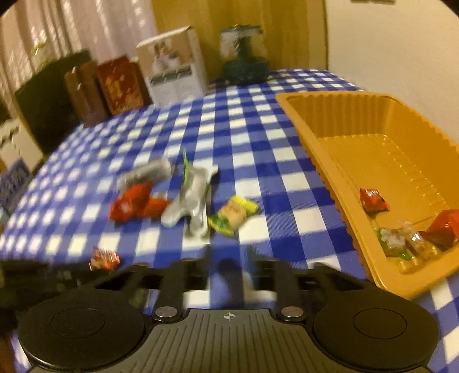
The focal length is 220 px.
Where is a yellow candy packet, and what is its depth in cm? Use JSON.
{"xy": [238, 209], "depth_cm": 20.9}
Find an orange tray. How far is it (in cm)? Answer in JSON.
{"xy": [365, 140], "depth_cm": 27.2}
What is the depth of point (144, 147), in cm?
36.2
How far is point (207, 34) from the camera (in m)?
0.48
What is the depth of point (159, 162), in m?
0.28
